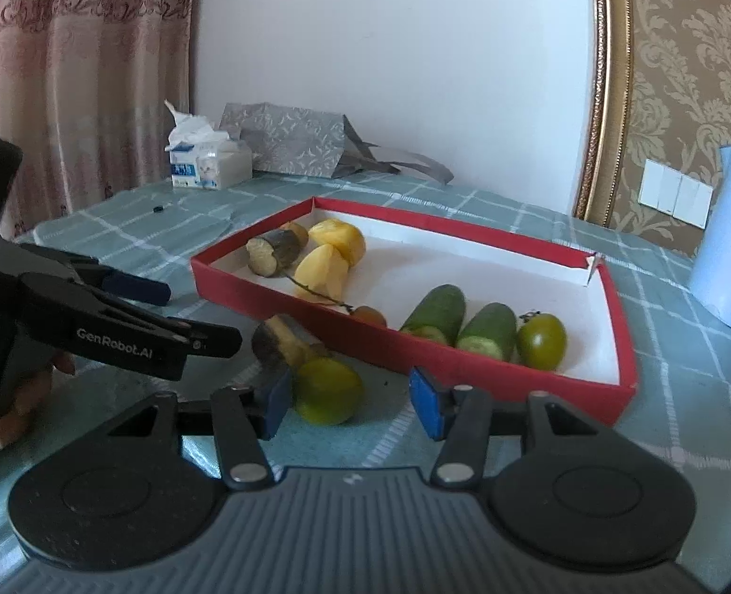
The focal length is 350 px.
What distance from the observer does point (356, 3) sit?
0.66 metres

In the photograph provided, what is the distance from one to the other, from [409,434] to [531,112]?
2.402 feet

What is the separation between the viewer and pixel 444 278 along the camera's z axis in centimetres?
30.6

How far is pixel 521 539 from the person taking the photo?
0.132 ft

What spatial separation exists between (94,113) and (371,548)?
124.7 cm

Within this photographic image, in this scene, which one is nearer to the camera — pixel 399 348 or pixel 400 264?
pixel 399 348

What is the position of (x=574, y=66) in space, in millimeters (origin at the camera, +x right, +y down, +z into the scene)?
(448, -478, 525)

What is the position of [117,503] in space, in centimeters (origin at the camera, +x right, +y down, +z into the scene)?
(-4.1, 3.5, 4.0)

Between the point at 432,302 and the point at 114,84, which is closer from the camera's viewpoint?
the point at 432,302

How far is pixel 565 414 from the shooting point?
0.07m

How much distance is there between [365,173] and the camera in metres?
0.66

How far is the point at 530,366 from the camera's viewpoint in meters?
0.20

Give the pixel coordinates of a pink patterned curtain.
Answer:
(79, 81)

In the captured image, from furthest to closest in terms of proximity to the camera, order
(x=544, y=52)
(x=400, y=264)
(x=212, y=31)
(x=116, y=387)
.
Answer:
(x=212, y=31), (x=544, y=52), (x=400, y=264), (x=116, y=387)

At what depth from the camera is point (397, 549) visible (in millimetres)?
41

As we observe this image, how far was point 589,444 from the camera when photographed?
5.9 cm

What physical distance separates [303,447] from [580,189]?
2.171 feet

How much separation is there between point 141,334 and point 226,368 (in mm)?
85
